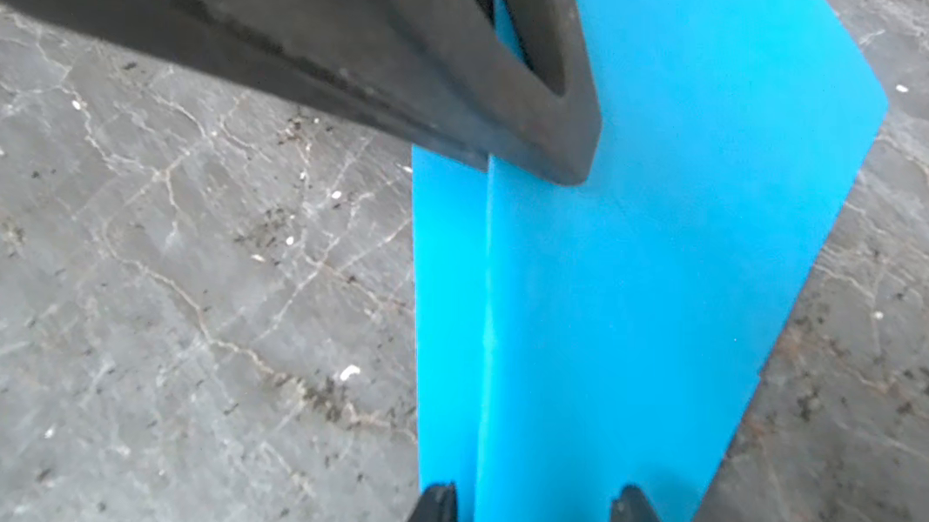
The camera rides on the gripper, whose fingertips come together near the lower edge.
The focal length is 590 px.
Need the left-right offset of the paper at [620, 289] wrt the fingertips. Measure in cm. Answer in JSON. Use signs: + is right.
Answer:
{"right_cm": 1.8}
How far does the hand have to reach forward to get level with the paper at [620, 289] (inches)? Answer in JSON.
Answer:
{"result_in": 1.2}
